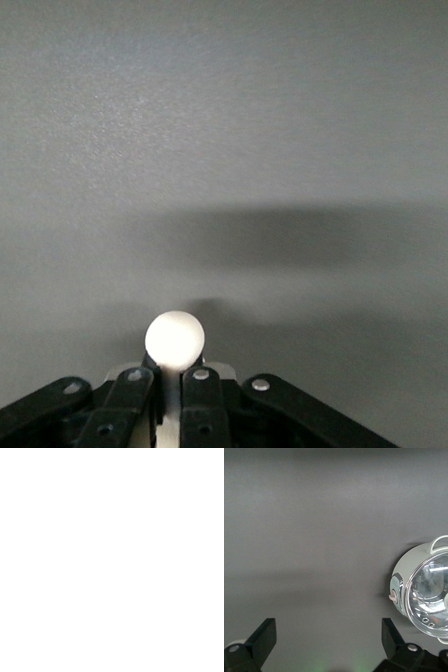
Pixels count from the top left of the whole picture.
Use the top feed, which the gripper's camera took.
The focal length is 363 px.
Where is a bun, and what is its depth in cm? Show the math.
Pixel: (175, 339)
Endpoints: (175, 311), (175, 371)
Apparent size = 371 − 311 = 60 px
Real size ≈ 2.3 cm
Distance = focal length × real size ÷ apparent size = 363 × 2.3 ÷ 60 = 13.9 cm
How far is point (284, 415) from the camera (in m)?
0.097
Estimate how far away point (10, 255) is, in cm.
18.8
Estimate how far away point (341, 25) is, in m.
0.163
